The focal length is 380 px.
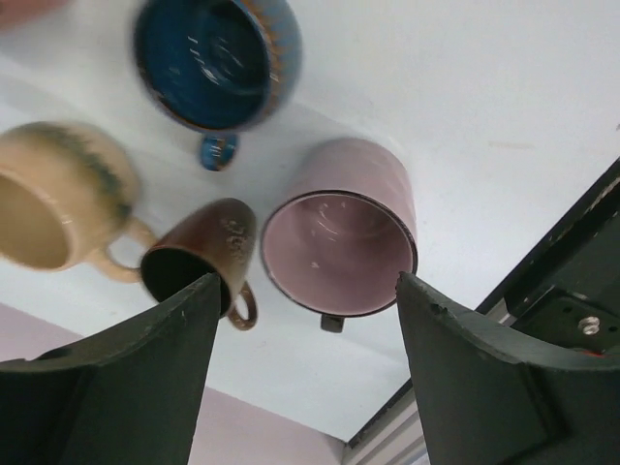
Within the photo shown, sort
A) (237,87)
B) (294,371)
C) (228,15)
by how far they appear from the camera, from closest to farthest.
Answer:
(228,15), (237,87), (294,371)

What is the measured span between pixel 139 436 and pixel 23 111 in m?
0.328

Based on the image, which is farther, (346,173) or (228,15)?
(228,15)

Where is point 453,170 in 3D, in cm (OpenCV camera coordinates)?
(9.5, -4.4, 25.6)

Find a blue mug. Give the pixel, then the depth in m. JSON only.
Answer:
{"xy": [215, 58], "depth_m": 0.242}

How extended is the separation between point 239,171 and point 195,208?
59mm

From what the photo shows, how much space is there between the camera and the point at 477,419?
0.078 m

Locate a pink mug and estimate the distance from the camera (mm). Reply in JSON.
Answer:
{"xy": [339, 237], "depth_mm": 282}

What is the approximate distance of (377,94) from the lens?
0.239 meters

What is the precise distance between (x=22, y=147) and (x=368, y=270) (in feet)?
0.761

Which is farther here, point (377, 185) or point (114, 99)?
point (114, 99)

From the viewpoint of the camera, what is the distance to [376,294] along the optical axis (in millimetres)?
232

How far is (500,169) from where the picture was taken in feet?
0.818

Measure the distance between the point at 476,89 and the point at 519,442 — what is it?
211 mm

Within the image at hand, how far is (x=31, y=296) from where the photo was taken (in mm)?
452

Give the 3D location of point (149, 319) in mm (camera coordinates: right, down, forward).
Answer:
(-42, 21, 96)

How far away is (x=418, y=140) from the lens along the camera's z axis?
0.251 m

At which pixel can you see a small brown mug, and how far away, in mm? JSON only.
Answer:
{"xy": [199, 256], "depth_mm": 233}

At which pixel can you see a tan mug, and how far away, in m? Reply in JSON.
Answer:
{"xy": [53, 207], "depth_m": 0.233}

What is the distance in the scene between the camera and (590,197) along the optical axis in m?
0.249

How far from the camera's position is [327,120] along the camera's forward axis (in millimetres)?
255
